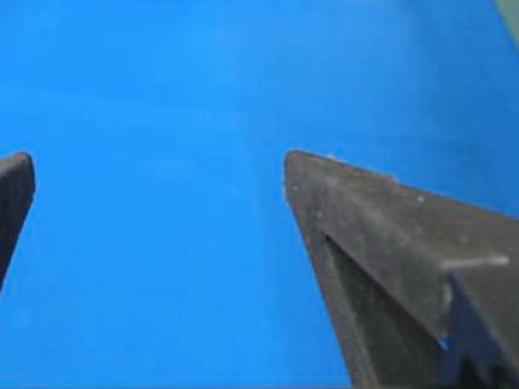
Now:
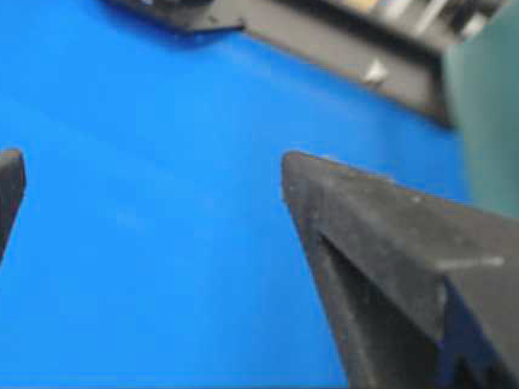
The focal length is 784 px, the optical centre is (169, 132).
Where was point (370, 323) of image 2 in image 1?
on the gripper
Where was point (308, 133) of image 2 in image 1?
[325, 31]
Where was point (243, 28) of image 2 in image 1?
out of view
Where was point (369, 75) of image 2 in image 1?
out of view
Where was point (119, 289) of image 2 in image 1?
[167, 237]
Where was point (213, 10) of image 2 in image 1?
out of view
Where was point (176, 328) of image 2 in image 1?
[233, 259]
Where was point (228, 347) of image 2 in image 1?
[290, 263]
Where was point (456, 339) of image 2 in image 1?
on the gripper
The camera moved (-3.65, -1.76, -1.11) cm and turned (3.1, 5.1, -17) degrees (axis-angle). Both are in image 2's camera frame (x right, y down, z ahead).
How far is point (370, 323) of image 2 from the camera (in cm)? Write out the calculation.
Same point in image 1: it moves with the camera, so can't triangulate
Estimated depth ≈ 12.3 cm
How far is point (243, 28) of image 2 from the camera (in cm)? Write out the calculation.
Same point in image 1: out of view, so can't triangulate
Estimated depth ≈ 76.3 cm
